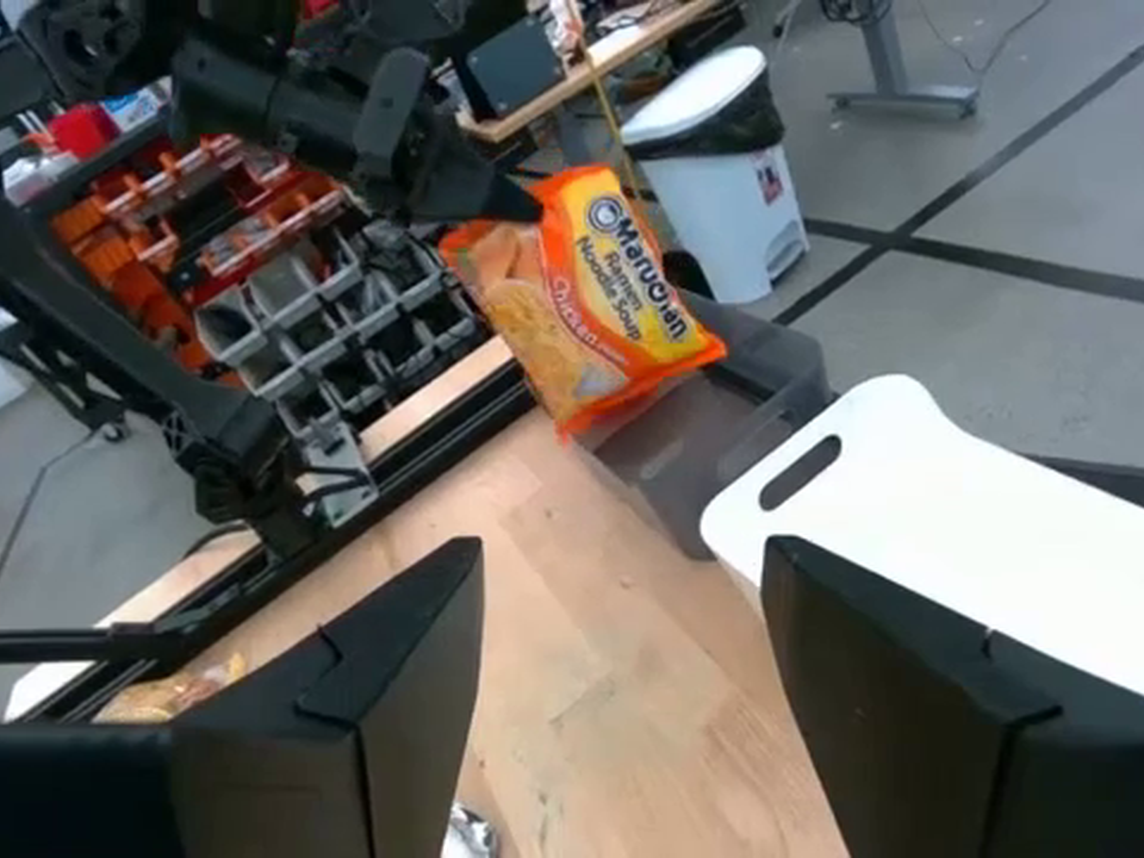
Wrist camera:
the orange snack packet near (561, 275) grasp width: 4.3 inches.
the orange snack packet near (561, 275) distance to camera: 18.1 inches.
